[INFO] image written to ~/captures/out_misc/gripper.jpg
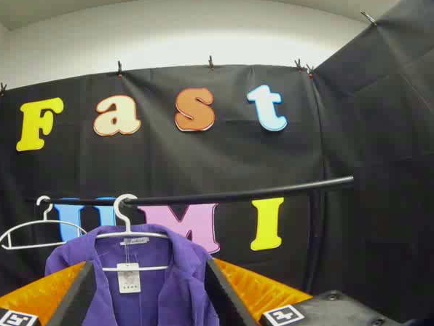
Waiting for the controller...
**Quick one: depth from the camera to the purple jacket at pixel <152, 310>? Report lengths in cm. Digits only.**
43.2

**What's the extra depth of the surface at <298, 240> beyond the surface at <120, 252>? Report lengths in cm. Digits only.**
61.4

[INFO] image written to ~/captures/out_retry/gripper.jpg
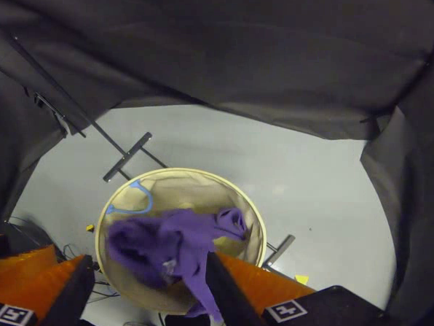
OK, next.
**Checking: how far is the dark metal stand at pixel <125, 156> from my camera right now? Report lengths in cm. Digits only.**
95.6

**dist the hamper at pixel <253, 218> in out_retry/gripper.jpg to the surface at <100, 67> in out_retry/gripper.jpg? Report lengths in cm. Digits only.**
83.5

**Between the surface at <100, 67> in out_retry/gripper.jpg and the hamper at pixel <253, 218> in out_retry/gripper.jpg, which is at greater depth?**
surface at <100, 67> in out_retry/gripper.jpg

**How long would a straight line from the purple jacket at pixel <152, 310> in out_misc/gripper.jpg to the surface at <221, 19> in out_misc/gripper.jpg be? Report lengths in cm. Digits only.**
234.4

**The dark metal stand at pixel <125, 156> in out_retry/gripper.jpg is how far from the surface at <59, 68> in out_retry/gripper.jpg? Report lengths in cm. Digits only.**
52.0

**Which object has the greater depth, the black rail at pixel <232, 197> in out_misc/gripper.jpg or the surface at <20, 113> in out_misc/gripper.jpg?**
surface at <20, 113> in out_misc/gripper.jpg

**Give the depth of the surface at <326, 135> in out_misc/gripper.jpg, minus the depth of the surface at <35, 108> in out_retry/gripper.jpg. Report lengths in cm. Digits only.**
36.1

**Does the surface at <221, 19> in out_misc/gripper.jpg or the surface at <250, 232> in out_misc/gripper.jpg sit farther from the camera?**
surface at <221, 19> in out_misc/gripper.jpg

